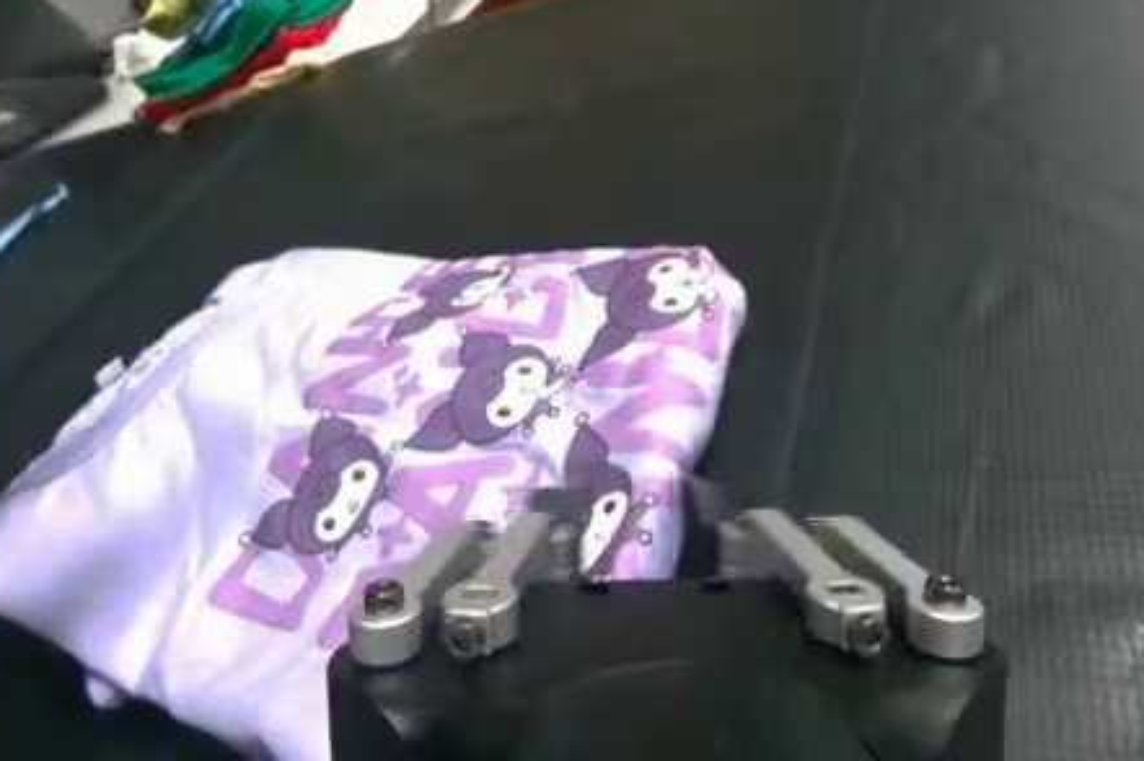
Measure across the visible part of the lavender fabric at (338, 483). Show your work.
Real size ≈ 23.9 cm
Endpoints: (51, 638), (725, 275)
Apparent size = √((725 − 51)² + (638 − 275)²) = 766 px
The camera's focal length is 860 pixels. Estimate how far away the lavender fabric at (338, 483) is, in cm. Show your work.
Depth = focal length × real size / apparent size = 860 × 23.9 / 766 = 26.8 cm
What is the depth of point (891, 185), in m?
0.314
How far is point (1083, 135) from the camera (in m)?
0.289
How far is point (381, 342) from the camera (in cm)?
29.9
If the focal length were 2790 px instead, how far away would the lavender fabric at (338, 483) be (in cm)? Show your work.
Depth = focal length × real size / apparent size = 2790 × 23.9 / 766 = 87.1 cm
